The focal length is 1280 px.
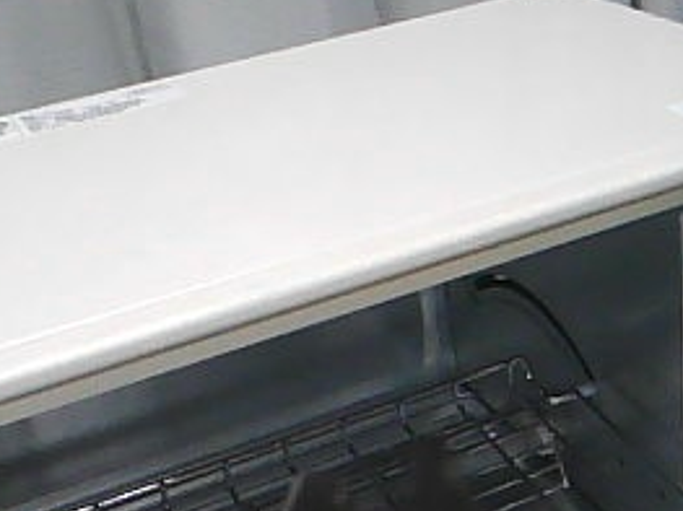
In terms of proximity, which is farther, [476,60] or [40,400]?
[476,60]

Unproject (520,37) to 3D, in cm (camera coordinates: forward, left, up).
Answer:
(47.9, -6.8, 8.2)

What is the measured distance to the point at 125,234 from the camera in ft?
1.181

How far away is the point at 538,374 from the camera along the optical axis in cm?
51.6

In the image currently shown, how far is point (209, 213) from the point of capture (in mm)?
367

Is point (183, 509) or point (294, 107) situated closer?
point (294, 107)

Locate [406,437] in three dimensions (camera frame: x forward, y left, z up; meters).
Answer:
(0.553, -0.028, -0.078)

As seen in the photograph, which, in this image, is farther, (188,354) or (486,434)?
(486,434)

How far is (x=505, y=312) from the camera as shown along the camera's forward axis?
528 mm

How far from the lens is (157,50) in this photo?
655mm

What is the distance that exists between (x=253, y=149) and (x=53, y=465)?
0.622 feet

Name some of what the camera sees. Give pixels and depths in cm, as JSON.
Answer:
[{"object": "cream oven", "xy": [193, 177], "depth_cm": 39.4}]

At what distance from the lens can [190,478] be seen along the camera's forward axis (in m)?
0.543

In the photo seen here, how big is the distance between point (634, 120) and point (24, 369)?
19.5cm

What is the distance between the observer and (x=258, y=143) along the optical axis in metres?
0.411

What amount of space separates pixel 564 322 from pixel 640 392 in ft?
0.160

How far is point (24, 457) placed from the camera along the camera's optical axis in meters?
0.522

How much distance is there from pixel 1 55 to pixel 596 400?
12.36 inches
